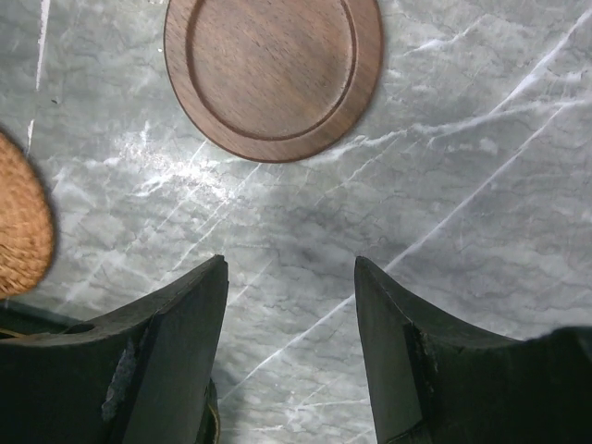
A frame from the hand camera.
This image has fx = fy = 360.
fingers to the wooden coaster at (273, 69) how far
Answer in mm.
~81 mm

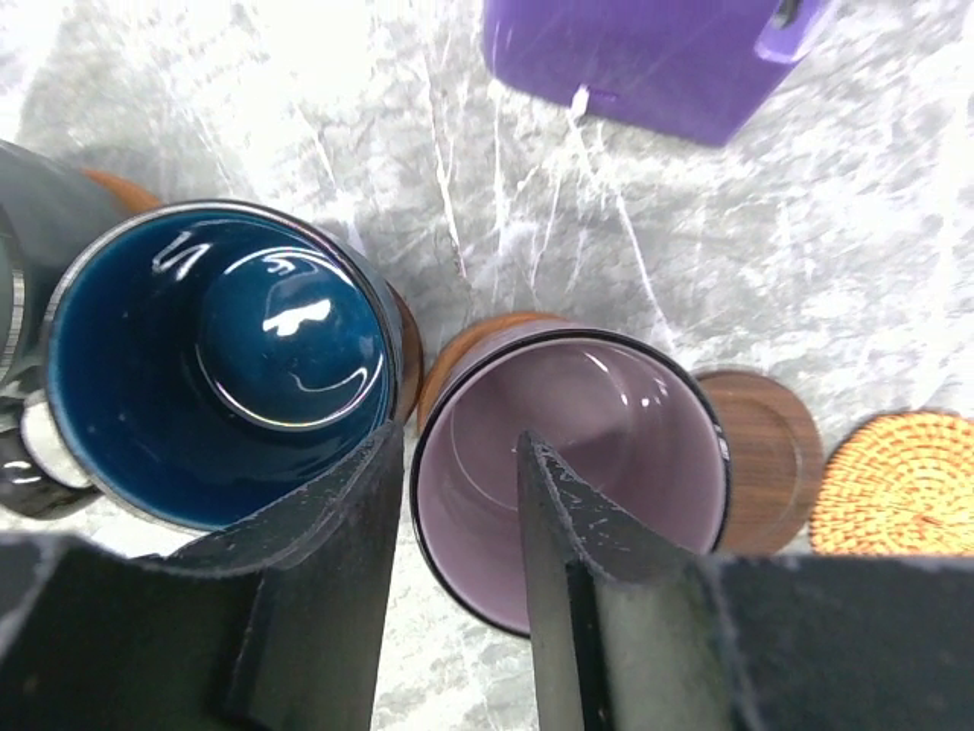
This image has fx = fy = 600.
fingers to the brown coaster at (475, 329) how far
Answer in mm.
~101 mm

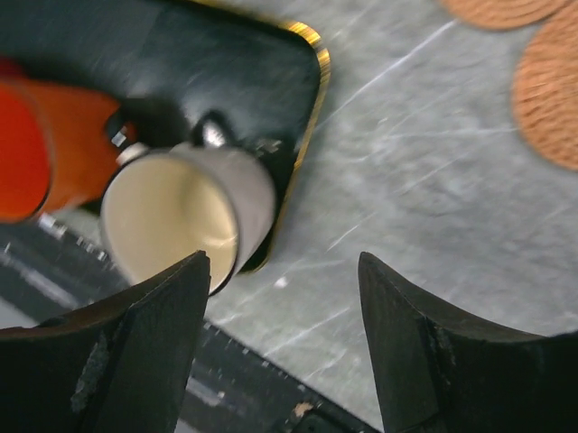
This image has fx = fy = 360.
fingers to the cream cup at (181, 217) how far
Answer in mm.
~138 mm

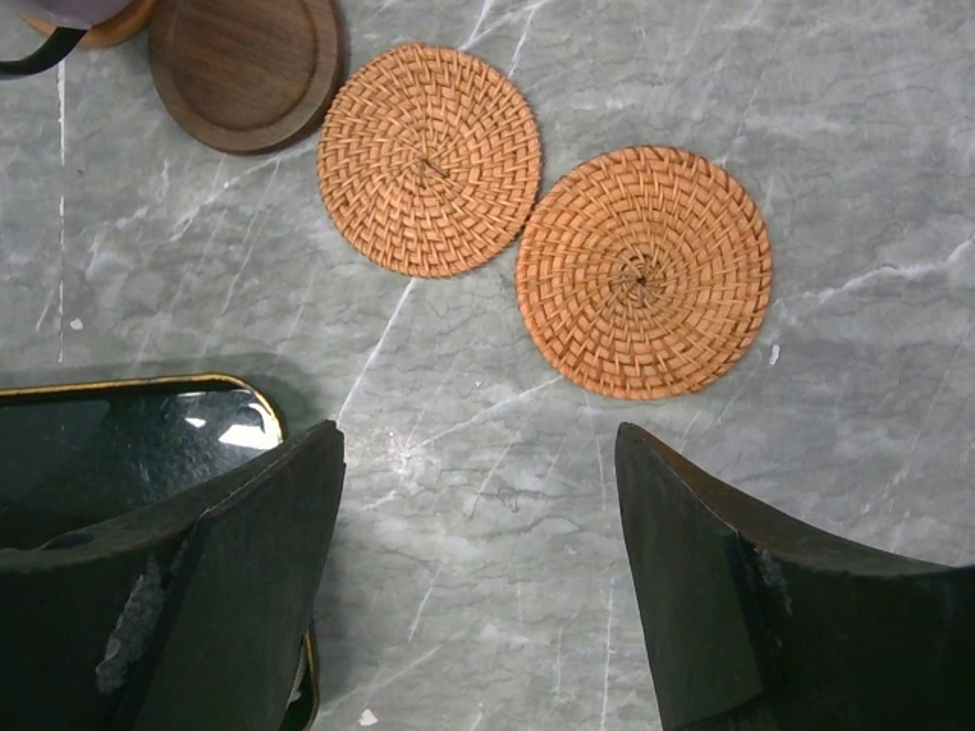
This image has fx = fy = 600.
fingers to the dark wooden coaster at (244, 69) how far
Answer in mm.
~214 mm

